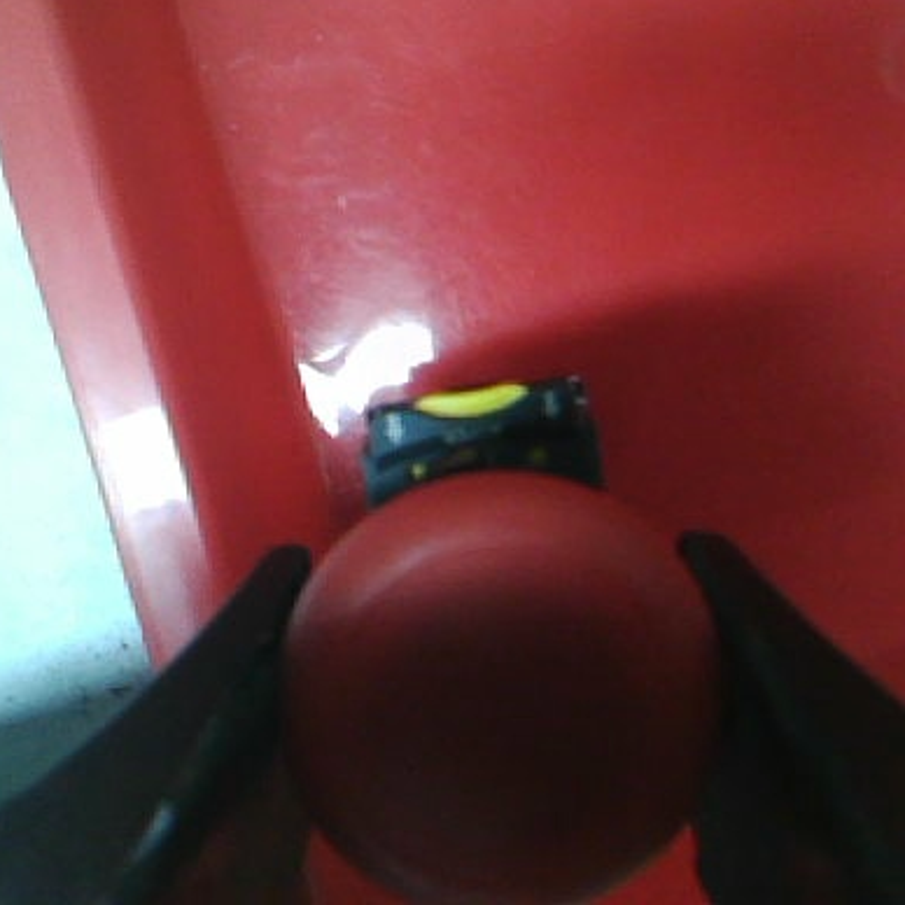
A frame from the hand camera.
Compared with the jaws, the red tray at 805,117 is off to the right.
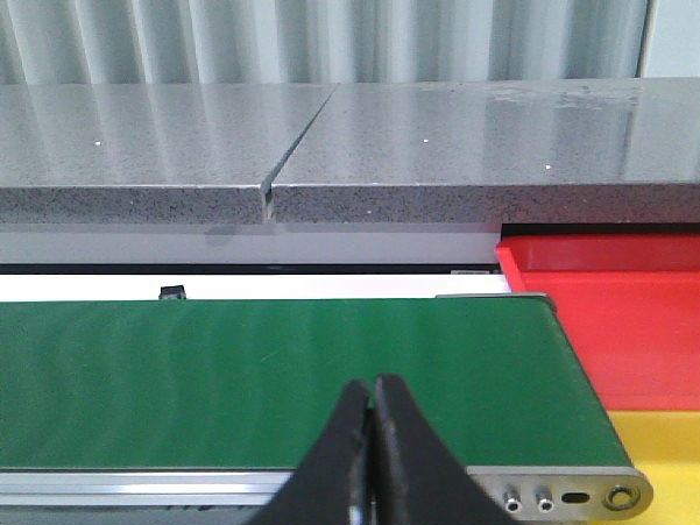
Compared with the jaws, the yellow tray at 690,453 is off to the right.
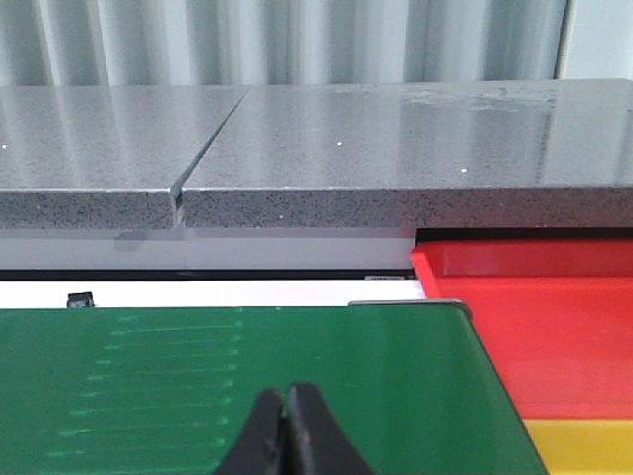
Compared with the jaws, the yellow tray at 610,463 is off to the right.
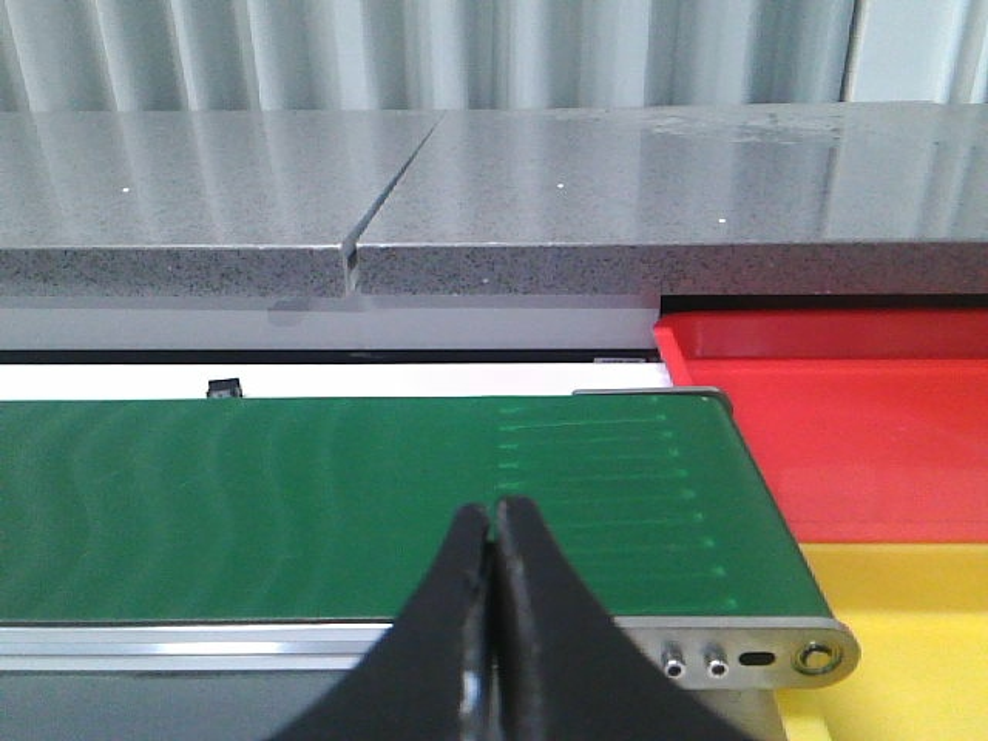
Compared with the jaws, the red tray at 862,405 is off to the right.
